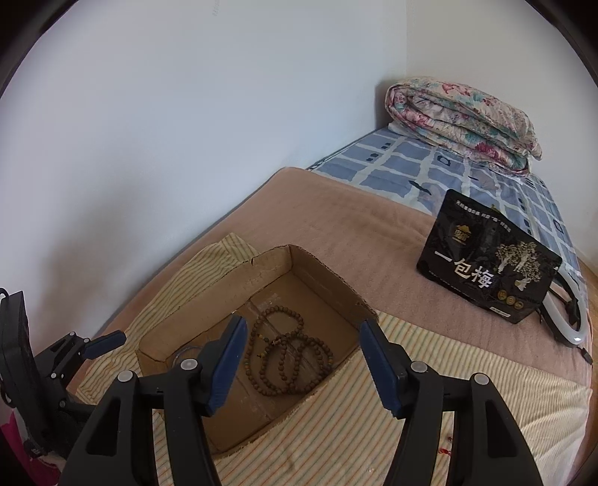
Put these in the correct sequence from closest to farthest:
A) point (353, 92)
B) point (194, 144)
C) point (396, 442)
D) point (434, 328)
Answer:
1. point (396, 442)
2. point (434, 328)
3. point (194, 144)
4. point (353, 92)

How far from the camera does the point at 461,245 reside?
0.292 meters

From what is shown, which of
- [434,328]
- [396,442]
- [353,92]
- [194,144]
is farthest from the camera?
[353,92]

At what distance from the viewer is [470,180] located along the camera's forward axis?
0.630 meters

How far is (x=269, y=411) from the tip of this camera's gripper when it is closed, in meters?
0.192

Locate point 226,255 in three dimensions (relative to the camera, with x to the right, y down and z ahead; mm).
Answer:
(-140, -6, 413)

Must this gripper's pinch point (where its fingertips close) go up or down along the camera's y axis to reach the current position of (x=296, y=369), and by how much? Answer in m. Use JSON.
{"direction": "down", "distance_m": 0.107}

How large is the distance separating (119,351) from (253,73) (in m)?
0.614

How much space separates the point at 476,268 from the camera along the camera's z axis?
0.286 metres

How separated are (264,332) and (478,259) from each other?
0.345m

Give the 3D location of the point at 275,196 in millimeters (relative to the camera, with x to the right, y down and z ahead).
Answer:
(-63, -151, 537)

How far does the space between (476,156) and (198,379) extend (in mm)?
1161

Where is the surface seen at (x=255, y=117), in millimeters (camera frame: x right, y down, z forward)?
(-106, -327, 451)

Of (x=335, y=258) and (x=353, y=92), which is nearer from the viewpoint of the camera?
(x=335, y=258)

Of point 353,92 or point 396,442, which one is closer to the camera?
point 396,442

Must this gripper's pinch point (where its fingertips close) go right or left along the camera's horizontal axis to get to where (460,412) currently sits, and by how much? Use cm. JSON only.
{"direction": "right", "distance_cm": 5.9}

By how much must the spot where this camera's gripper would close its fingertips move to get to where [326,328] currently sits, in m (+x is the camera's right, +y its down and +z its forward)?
(0.034, 0.061, 0.185)

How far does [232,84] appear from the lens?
0.354m

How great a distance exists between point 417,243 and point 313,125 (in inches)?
18.17

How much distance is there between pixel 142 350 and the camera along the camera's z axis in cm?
23.1

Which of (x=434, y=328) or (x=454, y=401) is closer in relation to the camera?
(x=454, y=401)

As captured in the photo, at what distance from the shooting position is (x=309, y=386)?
0.258 meters

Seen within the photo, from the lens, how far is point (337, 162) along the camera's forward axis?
705mm

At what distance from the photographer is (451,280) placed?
1.062 feet

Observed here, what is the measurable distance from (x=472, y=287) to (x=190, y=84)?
23.58 inches

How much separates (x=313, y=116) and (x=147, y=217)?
0.525 meters

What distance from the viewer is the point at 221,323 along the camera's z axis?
31.4 cm
